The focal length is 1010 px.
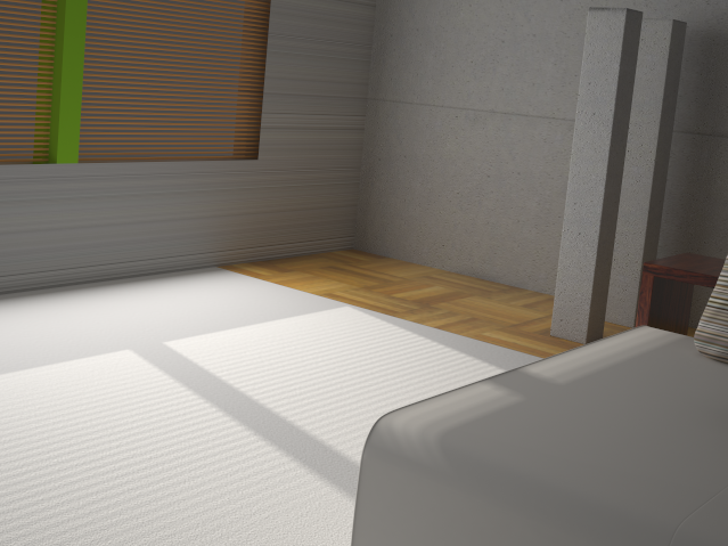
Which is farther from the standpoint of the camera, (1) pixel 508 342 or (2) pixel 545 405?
(1) pixel 508 342

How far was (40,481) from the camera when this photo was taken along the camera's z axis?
2971mm

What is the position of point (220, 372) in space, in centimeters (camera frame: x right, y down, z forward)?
(-59, 41, 417)

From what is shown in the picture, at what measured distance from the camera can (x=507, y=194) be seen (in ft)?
21.3

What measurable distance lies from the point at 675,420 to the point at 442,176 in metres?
4.41

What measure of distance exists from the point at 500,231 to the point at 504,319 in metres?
1.09

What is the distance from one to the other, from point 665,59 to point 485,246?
1748mm

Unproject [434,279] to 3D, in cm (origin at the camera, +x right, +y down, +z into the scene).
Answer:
(45, 4, 650)

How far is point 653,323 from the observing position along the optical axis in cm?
356

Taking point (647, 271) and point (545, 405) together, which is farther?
point (647, 271)

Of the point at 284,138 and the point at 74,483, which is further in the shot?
the point at 284,138

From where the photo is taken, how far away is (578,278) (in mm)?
5237

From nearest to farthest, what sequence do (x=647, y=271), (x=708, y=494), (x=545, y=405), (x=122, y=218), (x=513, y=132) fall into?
(x=708, y=494) → (x=545, y=405) → (x=647, y=271) → (x=122, y=218) → (x=513, y=132)

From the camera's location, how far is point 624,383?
2.75 m

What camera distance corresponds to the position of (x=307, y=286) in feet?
19.5

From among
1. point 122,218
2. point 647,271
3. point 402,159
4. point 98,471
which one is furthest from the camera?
point 402,159

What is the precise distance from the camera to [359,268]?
21.7 feet

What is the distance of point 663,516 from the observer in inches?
76.1

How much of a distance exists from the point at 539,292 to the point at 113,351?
3.07 metres

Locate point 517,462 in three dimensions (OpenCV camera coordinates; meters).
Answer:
(0.31, 0.38, 2.12)

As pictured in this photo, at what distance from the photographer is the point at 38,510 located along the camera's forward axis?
2.79m

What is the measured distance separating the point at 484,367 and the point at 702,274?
145cm

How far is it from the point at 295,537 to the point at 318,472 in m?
0.46
